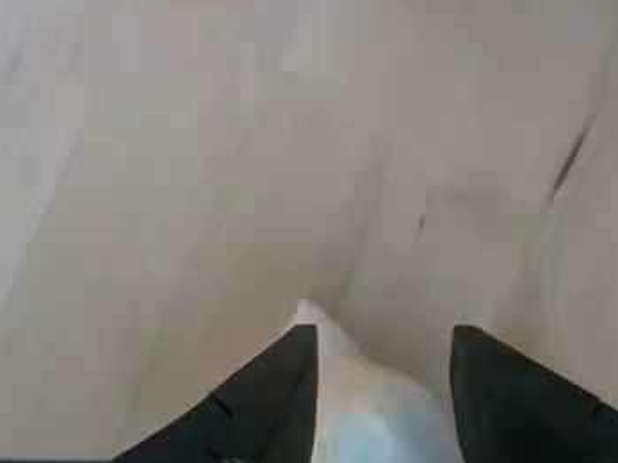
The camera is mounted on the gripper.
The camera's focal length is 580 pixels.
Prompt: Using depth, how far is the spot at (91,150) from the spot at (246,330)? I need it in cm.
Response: 7.1

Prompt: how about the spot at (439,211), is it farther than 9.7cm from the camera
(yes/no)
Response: yes

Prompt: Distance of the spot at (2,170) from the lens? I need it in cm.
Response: 17.2

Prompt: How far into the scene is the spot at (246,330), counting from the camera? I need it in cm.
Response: 17.5

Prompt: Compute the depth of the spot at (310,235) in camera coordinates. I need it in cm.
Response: 17.8

